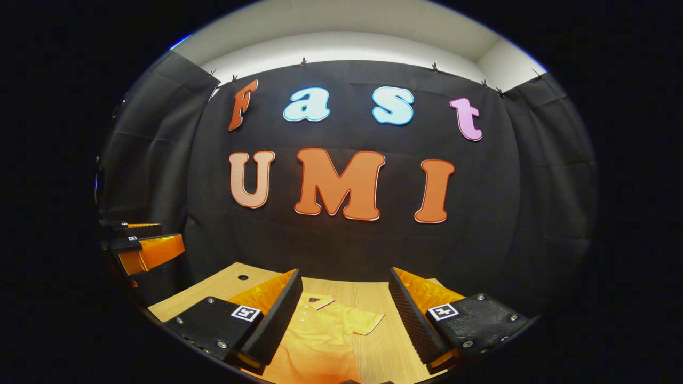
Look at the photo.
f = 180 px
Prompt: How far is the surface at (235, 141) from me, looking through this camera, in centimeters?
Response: Maybe 67.7 cm.

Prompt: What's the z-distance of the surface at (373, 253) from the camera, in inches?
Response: Estimated at 27.7 in.

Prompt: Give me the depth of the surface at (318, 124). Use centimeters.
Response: Depth: 64.8 cm.

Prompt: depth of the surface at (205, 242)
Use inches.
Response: Roughly 26.6 in.

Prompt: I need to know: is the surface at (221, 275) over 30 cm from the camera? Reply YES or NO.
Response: YES

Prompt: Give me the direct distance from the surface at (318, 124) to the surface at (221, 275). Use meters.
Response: That's roughly 0.891 m.

